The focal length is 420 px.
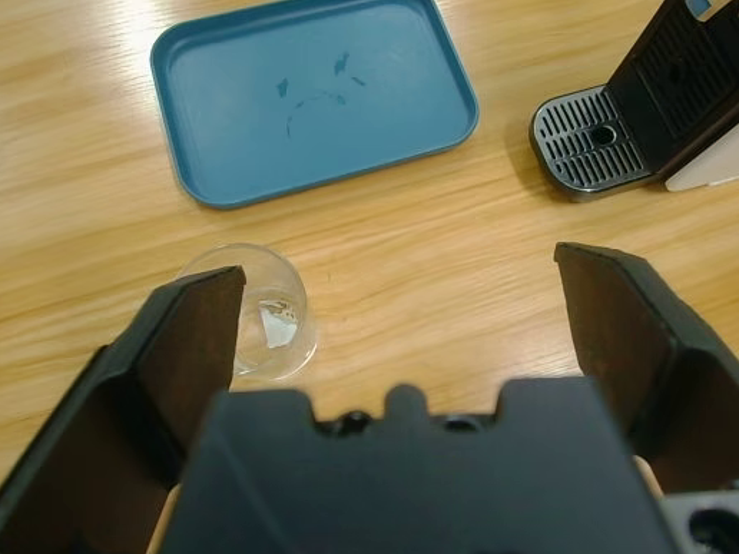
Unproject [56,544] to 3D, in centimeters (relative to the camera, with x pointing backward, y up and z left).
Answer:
(-6.1, -3.9, 4.5)

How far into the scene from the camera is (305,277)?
314 millimetres

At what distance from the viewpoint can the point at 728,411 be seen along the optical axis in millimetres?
64

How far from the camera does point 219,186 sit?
333 mm

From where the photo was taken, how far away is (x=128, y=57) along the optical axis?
1.210 ft

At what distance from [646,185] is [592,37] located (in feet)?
0.484

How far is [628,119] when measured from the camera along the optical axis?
320 millimetres

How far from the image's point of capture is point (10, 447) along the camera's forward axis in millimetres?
280

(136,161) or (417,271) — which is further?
(136,161)

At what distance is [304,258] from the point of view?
1.044 feet

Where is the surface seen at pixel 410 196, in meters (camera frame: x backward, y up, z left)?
(-0.333, 0.062, -0.032)

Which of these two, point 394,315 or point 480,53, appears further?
point 480,53

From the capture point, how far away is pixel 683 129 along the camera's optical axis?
27.7cm

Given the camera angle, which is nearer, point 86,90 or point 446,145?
point 446,145

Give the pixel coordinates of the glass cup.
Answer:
[267, 329]

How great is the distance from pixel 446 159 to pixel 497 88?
0.083m

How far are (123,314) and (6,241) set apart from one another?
0.352 feet

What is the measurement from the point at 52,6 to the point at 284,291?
0.332 m
